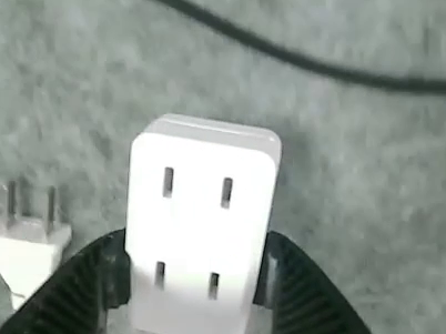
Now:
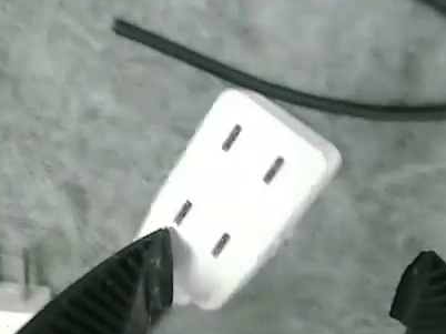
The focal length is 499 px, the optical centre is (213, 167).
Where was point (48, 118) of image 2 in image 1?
[77, 68]
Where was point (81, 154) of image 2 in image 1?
[106, 105]
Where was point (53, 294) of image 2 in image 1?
[75, 233]
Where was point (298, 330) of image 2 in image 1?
hidden
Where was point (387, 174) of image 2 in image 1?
[398, 147]
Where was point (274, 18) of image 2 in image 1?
out of view
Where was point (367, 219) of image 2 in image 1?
[375, 189]
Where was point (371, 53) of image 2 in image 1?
[390, 25]
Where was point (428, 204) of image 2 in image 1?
[438, 180]
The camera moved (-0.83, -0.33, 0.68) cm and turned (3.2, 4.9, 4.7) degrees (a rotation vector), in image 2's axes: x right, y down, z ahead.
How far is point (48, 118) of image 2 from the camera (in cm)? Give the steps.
Same point in image 1: (77, 68)
Lens distortion: small
Corrected for the turn = (77, 68) rotated by (-3.2, -4.9, -4.7) degrees = (25, 108)
Disparity in x = 25 - 48 = -23 px
Pixels from centre = 25 - 213 = -188 px
Depth = (focal length × move right - pixels from centre × move ahead) / disparity = (499 × (-0.83) - (-188) × 0.68) / (-23) = (-414.17 - (-127.84)) / (-23) = -286.33 / (-23) = 12.4 cm
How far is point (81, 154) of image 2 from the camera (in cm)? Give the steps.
Same point in image 1: (106, 105)
Lens distortion: small
Corrected for the turn = (106, 105) rotated by (-3.2, -4.9, -4.7) degrees = (57, 143)
Disparity in x = 57 - 81 = -24 px
Pixels from centre = 57 - 213 = -156 px
Depth = (focal length × move right - pixels from centre × move ahead) / disparity = (499 × (-0.83) - (-156) × 0.68) / (-24) = (-414.17 - (-106.08)) / (-24) = -308.09 / (-24) = 12.8 cm
